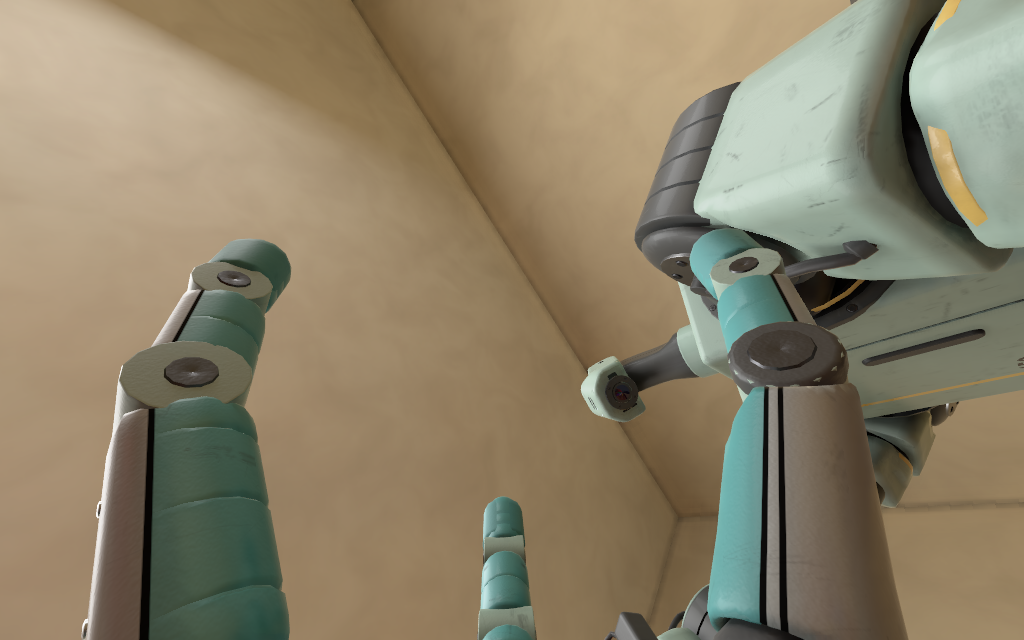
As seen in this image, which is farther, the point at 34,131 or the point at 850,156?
the point at 34,131

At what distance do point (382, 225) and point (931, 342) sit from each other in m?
2.43

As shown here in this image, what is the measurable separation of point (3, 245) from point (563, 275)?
106.39 inches

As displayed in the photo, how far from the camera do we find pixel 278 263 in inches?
4.11

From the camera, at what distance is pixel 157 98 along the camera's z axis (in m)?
1.75

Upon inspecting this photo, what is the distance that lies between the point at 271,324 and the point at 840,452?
199.0cm

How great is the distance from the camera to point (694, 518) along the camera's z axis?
297.0 centimetres

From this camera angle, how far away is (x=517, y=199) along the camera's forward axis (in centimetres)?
286.6

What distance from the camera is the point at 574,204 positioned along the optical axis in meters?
2.62

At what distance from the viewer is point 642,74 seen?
2.11 metres

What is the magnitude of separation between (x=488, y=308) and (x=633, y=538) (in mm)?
1973

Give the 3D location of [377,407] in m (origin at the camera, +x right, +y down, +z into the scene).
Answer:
(-0.679, 0.442, 1.828)

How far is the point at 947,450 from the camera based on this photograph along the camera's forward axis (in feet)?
6.35

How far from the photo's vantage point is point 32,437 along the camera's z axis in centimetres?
111.4

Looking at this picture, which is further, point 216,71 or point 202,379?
point 216,71

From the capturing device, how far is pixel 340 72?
8.679 ft

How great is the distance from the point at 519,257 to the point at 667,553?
102.68 inches

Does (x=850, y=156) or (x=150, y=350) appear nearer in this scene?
(x=150, y=350)

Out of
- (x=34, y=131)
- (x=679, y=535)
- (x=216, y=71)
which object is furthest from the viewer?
(x=679, y=535)

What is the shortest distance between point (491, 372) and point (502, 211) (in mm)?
1373

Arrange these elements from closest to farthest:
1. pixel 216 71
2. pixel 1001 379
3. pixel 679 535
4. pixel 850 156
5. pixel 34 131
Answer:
pixel 850 156 → pixel 1001 379 → pixel 34 131 → pixel 216 71 → pixel 679 535

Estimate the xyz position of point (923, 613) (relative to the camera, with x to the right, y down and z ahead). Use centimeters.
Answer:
(191.1, 136.3, 168.2)

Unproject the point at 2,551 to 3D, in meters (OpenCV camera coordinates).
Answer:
(-1.413, 0.642, 1.004)
